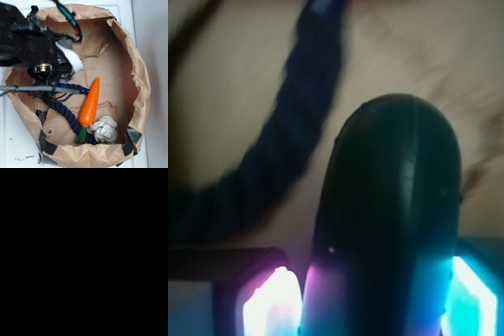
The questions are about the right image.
Tell me the distance between the camera and point column 212, row 128. No need to be exact. -> About 10cm.
Tell me the distance between the camera and point column 222, row 96. No need to be exact. -> About 10cm.
Tell me the distance between the camera and point column 198, row 131. No need to be exact. -> About 10cm.
Tell me the distance between the camera and point column 218, row 93. No need to be exact. -> About 10cm.
Tell me the distance between the camera and point column 209, row 143. No need to be exact. -> About 10cm.
